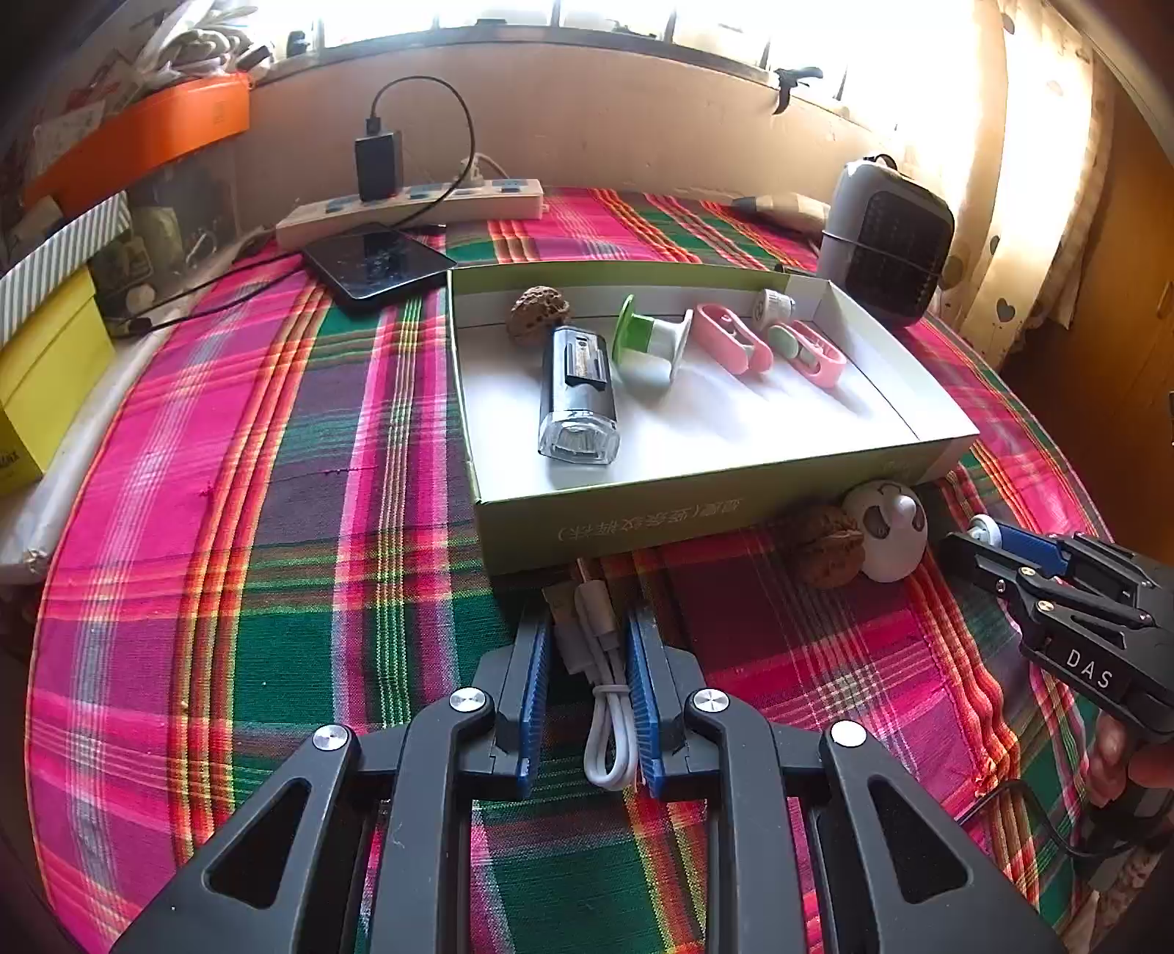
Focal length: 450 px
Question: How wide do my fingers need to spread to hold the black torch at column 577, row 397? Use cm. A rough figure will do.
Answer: About 3 centimeters, judging by the image.

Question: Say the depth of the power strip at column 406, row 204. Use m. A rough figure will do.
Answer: The depth is 0.31 meters.

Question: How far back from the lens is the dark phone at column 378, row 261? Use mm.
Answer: 253 millimeters from the camera.

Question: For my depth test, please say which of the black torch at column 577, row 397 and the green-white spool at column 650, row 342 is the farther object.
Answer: The green-white spool, I'd say.

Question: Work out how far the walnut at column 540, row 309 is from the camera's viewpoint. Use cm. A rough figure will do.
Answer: Roughly 19 centimeters.

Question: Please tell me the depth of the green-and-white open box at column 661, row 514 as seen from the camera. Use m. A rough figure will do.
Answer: The camera is 0.13 meters from the green-and-white open box at column 661, row 514.

